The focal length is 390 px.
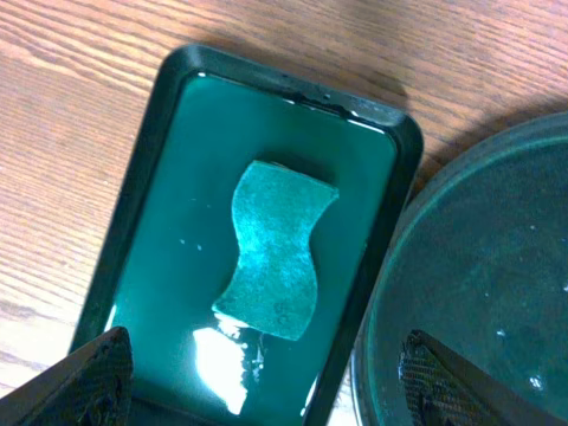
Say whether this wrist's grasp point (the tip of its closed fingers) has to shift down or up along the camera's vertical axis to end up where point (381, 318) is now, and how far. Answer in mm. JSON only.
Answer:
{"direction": "down", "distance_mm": 47}

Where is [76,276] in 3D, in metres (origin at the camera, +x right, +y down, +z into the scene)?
(-0.169, 0.052, 0.305)

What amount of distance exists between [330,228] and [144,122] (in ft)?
0.526

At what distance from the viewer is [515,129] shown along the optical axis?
29.8cm

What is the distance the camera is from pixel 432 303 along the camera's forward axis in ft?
0.984

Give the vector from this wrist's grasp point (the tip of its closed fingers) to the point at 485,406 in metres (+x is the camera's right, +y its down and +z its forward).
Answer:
(0.038, -0.003, -0.032)

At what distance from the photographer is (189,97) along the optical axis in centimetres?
30.1

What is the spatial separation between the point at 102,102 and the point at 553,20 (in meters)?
0.362

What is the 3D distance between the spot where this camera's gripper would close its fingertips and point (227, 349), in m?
0.225

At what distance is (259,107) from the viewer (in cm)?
30.2

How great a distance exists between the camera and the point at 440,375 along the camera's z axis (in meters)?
0.077

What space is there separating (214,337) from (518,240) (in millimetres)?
247

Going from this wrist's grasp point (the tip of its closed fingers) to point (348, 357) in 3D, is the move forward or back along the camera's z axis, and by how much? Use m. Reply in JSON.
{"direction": "forward", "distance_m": 0.197}

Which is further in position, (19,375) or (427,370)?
(19,375)

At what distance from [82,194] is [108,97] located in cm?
8.1

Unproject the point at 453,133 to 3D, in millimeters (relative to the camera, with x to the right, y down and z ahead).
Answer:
(133, -63, 307)

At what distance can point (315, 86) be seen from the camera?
0.911ft

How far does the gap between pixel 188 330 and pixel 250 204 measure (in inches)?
4.55

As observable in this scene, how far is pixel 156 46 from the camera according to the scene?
304mm

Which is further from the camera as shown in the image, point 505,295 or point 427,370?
point 505,295

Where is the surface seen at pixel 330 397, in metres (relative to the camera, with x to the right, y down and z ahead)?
(0.035, 0.140, 0.293)

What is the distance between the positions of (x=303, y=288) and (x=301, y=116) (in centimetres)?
13.2

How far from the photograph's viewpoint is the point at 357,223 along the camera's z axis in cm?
30.4

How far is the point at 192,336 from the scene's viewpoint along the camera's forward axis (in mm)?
303
